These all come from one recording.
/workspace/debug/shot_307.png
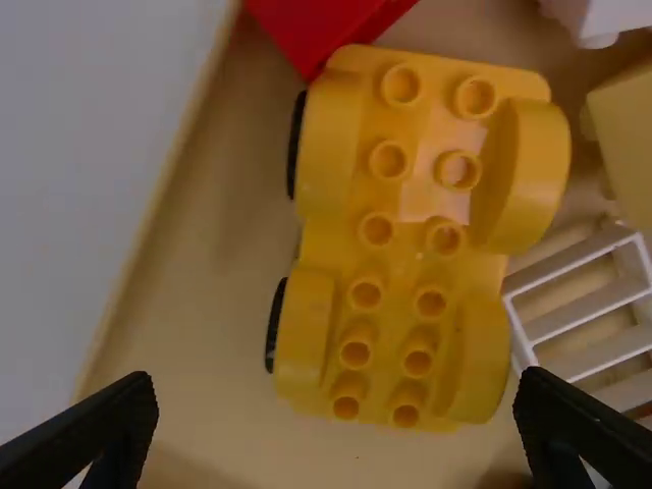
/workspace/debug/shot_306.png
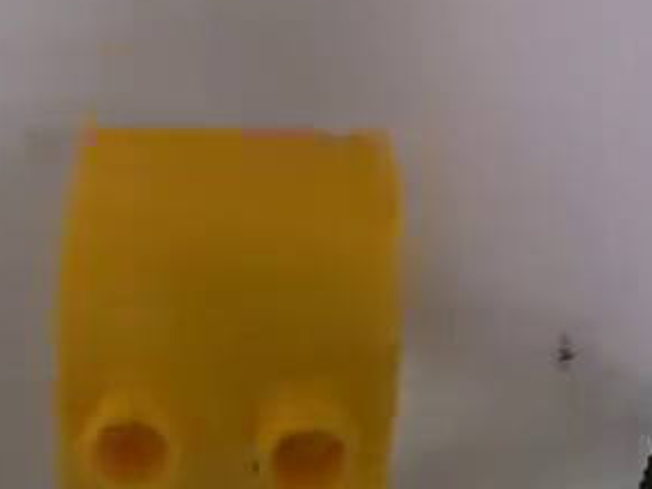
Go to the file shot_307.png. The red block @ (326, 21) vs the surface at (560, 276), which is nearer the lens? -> The red block @ (326, 21).
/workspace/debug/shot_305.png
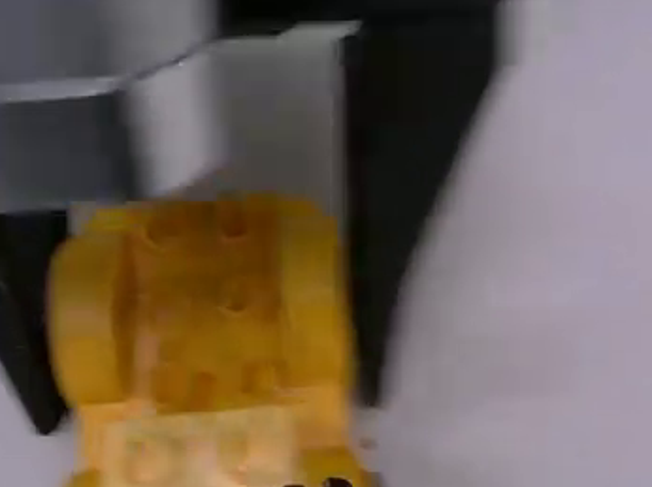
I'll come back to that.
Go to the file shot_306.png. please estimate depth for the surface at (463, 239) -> 0.101 m.
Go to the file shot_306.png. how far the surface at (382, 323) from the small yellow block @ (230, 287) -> 0.014 m.
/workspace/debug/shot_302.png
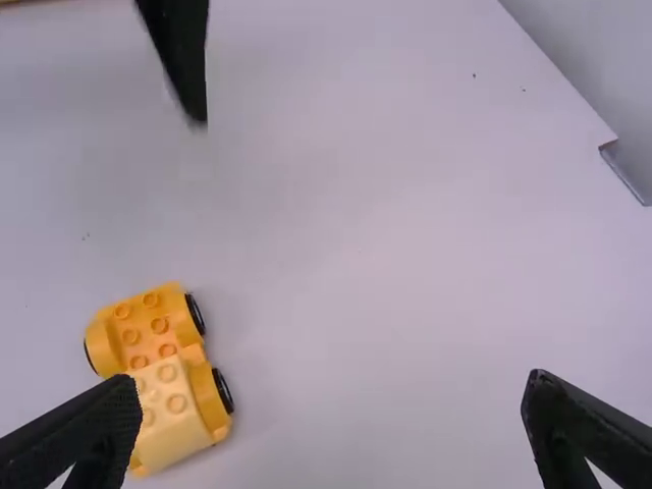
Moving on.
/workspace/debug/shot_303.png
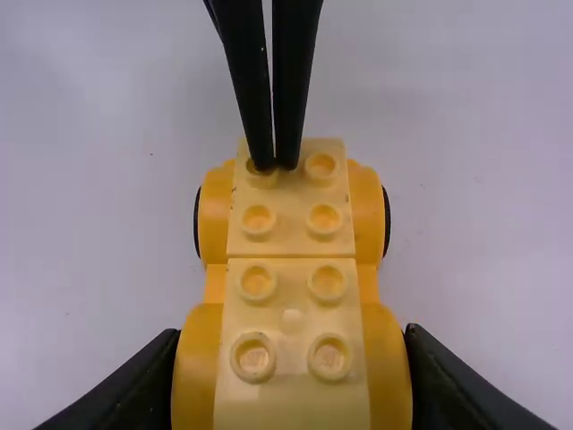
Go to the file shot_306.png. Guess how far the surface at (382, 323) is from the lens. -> 0.081 m.
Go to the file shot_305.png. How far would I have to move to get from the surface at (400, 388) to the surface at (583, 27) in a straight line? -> 0.106 m.
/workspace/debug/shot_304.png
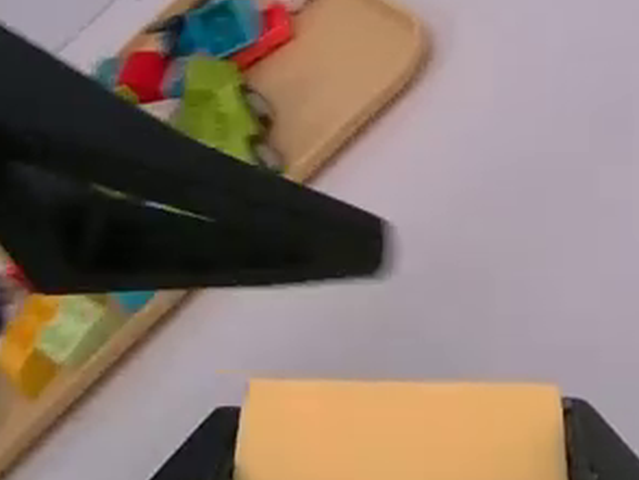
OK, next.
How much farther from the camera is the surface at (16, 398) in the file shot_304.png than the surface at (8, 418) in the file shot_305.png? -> 0.314 m.
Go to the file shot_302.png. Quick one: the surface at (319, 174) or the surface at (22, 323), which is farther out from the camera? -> The surface at (319, 174).
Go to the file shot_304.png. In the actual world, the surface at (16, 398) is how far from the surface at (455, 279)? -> 0.255 m.
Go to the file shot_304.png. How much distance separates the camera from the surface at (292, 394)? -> 0.091 m.
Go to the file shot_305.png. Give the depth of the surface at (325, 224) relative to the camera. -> 0.141 m.
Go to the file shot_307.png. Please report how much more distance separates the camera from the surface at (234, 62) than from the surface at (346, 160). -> 0.027 m.
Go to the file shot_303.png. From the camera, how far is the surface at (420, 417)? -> 0.079 m.
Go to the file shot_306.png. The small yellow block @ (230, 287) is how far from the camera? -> 0.079 m.
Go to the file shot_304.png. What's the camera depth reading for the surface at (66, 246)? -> 0.163 m.
